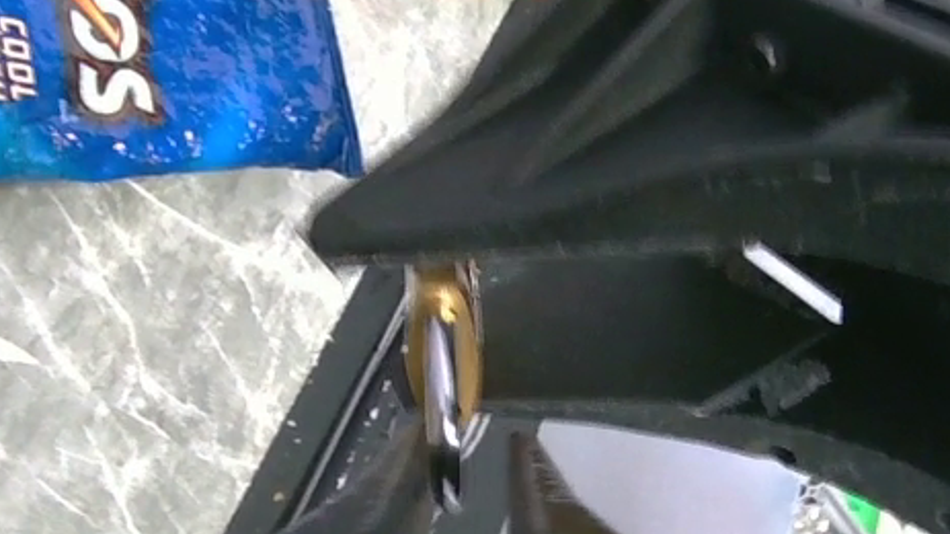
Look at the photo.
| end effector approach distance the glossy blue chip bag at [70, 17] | 18.1 cm |
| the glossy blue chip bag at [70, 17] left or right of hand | left |
